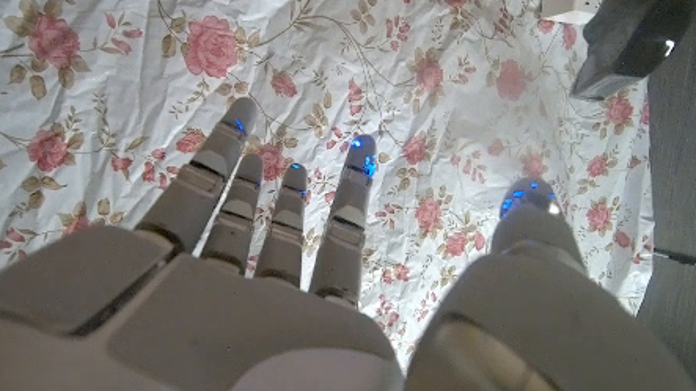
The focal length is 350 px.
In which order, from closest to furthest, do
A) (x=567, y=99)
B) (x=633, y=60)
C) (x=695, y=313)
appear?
(x=633, y=60) < (x=567, y=99) < (x=695, y=313)

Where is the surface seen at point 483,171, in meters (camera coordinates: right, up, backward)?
(0.259, 0.043, -0.721)

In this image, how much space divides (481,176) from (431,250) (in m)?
0.168

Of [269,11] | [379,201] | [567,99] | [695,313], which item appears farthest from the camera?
[695,313]

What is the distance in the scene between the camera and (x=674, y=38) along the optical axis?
0.147m

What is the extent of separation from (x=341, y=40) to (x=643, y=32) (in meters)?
0.477

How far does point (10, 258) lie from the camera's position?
1.359 feet

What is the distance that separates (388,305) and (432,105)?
13.90 inches

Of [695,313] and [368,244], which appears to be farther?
[695,313]

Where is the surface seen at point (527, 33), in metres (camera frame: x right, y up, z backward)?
(0.357, 0.304, -0.759)

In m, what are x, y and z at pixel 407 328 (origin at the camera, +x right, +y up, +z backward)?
(0.113, -0.243, -0.706)

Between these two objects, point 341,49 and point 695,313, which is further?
point 695,313

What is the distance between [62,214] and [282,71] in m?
0.361

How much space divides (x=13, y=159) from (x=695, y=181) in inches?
84.61

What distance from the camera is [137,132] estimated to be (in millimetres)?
458

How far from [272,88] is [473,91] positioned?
1.257 ft

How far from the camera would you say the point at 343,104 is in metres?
0.590

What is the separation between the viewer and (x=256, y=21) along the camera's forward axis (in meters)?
0.517

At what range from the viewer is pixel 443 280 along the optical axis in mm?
734

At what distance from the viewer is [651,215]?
3.174 ft

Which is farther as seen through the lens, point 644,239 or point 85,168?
point 644,239

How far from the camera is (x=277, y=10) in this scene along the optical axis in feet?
1.741

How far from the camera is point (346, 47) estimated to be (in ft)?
1.899
